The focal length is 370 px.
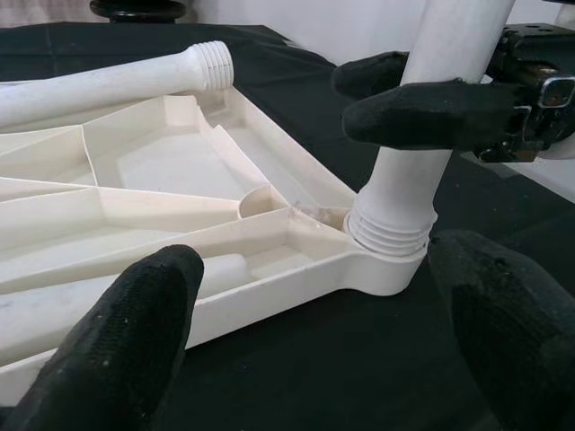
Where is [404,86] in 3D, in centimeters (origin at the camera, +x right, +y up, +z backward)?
(4.6, 5.2, -14.4)

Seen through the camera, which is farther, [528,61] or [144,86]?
[144,86]

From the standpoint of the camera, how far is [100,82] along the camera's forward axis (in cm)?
34.4

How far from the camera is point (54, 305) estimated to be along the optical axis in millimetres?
168

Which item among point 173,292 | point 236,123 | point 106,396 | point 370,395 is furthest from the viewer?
point 236,123

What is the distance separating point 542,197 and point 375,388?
1.022ft

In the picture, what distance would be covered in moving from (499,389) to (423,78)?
13.5 cm

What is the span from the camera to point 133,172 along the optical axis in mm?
308

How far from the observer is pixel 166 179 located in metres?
0.307

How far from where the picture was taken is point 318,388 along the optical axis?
186 mm

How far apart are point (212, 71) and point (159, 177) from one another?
14.2cm

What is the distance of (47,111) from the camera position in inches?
12.74

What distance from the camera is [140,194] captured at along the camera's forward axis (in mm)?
249

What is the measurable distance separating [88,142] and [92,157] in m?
0.017

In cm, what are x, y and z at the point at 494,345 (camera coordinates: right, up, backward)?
(4.1, -2.6, -7.1)

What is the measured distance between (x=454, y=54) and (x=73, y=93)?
32.5cm

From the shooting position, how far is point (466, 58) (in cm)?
15.4

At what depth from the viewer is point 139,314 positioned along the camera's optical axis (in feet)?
0.223

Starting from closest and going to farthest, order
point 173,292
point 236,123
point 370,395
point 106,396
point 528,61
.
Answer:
point 106,396 → point 173,292 → point 528,61 → point 370,395 → point 236,123

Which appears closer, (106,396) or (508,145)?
(106,396)

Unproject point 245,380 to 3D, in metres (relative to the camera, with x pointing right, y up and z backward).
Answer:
(-0.021, -0.083, -0.184)

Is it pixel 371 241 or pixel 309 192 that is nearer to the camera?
pixel 371 241

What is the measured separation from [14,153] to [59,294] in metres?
0.186
